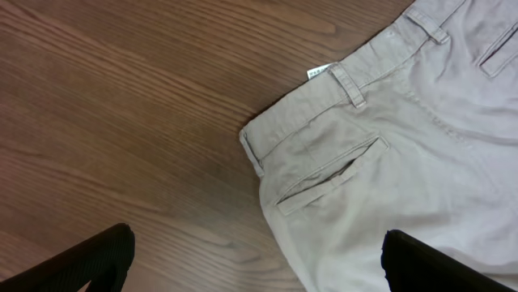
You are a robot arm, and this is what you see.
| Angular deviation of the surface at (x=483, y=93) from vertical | 90 degrees |
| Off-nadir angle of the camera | 6 degrees |
